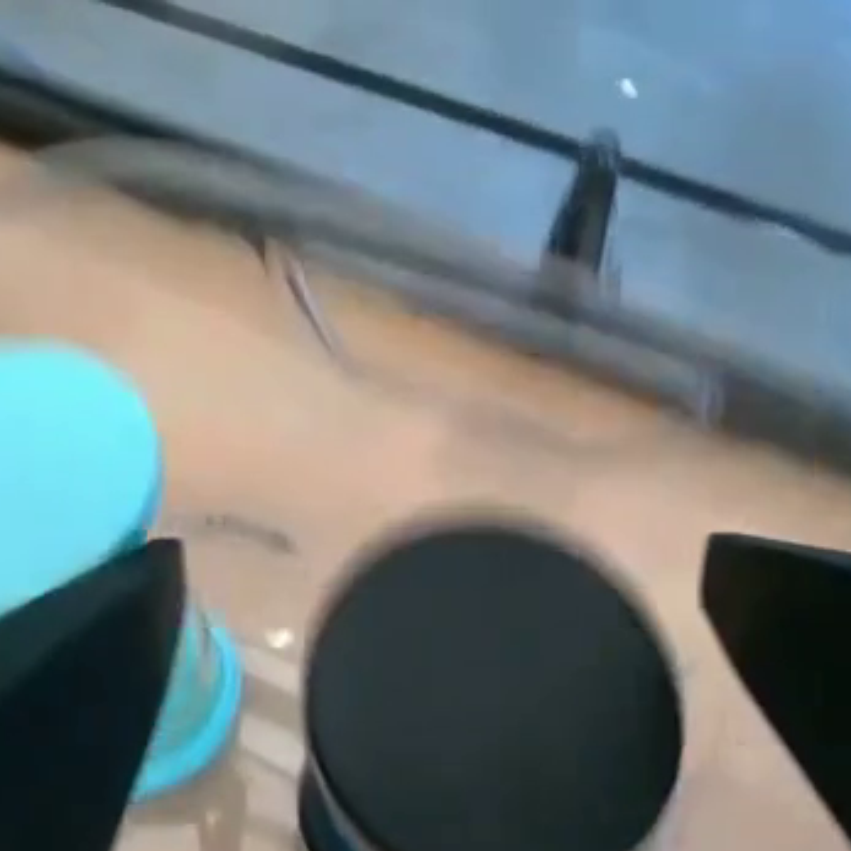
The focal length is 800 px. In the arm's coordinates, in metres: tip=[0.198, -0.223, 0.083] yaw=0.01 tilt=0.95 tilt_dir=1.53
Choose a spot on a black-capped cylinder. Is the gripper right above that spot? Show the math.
Black-capped cylinder: pixel (494, 668)
Spot straight below the gripper: (457, 573)
Offset right in the image ≈ 0.003 m
Offset up in the image ≈ -0.014 m
Image right, in the arm's axes = (cos(yaw), sin(yaw)) = (cos(0.01), sin(0.01)) = (1.000, 0.010)
Image up, in the arm's axes = (-sin(yaw), cos(yaw)) = (-0.010, 1.000)
Move = offset right × image right + offset up × image up = 0.003 × (1.000, 0.010) + (-0.014) × (-0.010, 1.000) = (0.003, -0.014) m
New position = tip + move = (0.198, -0.223) + (0.003, -0.014) = (0.201, -0.237) m
Distance to move = √(0.003² + (-0.014)²) = 0.014 m
Lined up (within 0.02 m)? 0.014 < 0.02, so yes
